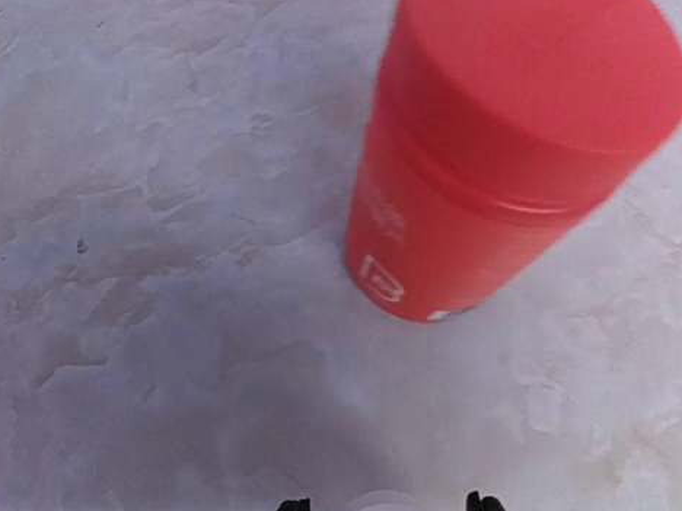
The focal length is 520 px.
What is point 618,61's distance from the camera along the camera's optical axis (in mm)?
67

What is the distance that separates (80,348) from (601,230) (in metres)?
0.189

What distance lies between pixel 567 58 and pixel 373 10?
6.30 inches

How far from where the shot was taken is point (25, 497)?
0.135 metres

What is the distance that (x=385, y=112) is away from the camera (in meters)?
0.089

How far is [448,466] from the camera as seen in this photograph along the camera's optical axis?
147mm

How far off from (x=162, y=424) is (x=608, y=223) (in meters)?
0.173

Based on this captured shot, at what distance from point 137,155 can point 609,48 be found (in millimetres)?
158

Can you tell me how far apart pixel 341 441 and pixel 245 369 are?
3.7cm

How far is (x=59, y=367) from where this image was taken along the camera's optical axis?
150 millimetres

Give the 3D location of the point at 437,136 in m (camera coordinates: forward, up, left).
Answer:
(0.075, 0.018, -0.014)

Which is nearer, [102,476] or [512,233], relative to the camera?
[512,233]

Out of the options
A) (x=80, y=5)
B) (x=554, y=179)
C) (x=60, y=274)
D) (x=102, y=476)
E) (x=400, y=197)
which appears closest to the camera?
(x=554, y=179)

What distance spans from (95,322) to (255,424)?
6.2 centimetres

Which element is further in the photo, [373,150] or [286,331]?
[286,331]

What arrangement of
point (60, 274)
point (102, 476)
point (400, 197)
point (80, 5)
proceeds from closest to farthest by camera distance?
1. point (400, 197)
2. point (102, 476)
3. point (60, 274)
4. point (80, 5)

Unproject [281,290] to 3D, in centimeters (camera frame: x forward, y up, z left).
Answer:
(16.3, -1.1, 1.9)

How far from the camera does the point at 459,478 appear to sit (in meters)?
0.146

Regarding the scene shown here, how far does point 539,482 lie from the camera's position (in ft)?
0.479

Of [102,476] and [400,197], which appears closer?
[400,197]

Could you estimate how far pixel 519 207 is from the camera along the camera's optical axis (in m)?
0.079

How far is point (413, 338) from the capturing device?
160mm

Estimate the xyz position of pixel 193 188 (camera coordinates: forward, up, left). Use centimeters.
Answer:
(17.3, 2.3, 5.1)
